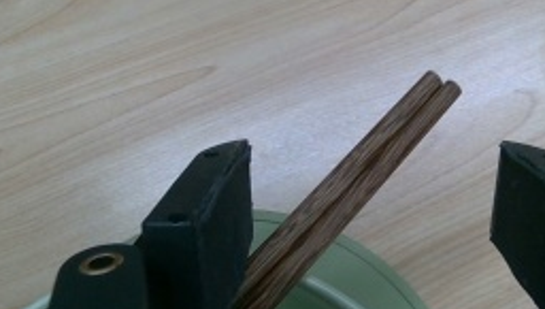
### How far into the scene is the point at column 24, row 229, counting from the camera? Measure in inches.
Approximately 7.4 inches.

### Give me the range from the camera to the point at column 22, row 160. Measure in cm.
Approximately 19.7 centimetres.

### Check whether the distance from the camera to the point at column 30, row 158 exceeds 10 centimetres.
Yes.

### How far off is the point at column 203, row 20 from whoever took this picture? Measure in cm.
Approximately 20.5 centimetres.

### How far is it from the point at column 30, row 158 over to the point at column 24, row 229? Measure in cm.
Approximately 2.8 centimetres.

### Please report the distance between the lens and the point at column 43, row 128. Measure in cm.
Approximately 20.0 centimetres.

